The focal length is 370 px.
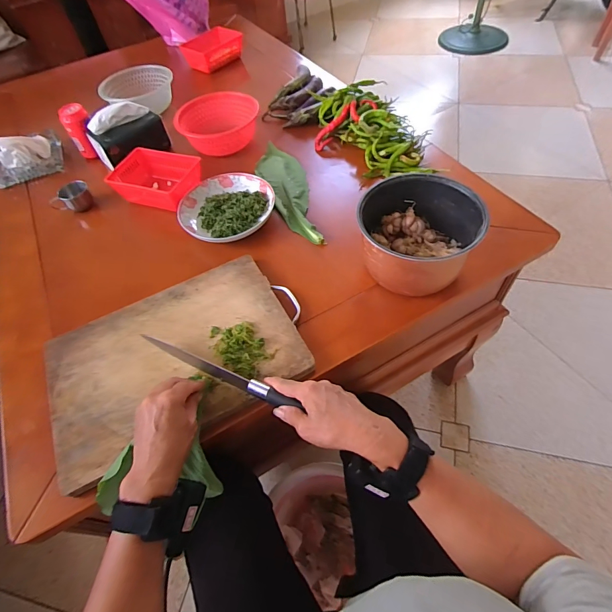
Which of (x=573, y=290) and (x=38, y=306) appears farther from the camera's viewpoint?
(x=573, y=290)

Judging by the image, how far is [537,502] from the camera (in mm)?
867

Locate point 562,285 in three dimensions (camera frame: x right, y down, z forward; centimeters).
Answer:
(81.6, -6.6, 119.0)

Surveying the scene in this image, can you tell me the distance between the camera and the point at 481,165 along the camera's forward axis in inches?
62.20

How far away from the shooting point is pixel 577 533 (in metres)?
0.833

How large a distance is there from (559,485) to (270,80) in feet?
4.361

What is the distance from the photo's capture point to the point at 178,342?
0.524 m

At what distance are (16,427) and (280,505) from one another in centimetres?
48.8

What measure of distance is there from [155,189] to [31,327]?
1.129 feet

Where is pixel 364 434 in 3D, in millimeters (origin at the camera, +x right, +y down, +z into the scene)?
(56, 123, 357)

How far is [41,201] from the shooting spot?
30.11 inches

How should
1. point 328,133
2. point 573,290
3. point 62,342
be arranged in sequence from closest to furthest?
1. point 62,342
2. point 328,133
3. point 573,290

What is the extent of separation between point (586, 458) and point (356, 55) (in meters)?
2.344

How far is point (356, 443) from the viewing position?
14.02 inches

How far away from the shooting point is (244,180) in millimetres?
714

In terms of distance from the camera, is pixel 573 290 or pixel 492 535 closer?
pixel 492 535

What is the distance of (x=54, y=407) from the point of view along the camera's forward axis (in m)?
0.473

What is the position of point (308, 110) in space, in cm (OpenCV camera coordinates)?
(0.7, -43.7, 83.6)

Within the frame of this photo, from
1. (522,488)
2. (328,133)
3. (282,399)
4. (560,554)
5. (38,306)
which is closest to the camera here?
(560,554)

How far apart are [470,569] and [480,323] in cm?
52.1

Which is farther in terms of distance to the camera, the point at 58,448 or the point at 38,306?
the point at 38,306

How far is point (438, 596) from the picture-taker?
25.6 cm

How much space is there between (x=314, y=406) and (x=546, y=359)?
0.926 m
